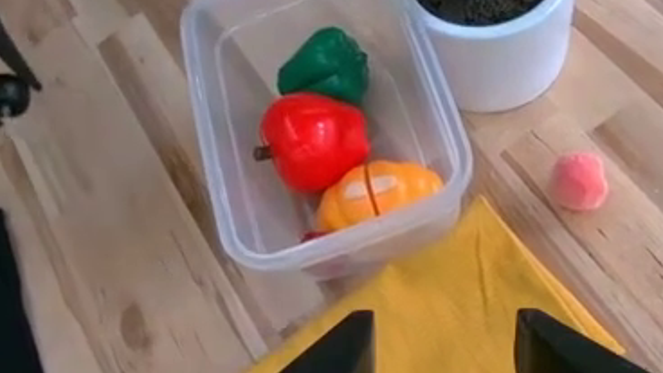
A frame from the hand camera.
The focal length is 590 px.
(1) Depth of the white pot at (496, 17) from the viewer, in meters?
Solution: ~0.299 m
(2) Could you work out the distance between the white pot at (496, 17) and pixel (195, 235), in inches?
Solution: ~8.8 in
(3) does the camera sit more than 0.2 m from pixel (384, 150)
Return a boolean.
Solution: true
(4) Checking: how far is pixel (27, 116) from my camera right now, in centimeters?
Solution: ~47.0 cm
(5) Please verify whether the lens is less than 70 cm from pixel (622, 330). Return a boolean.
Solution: true
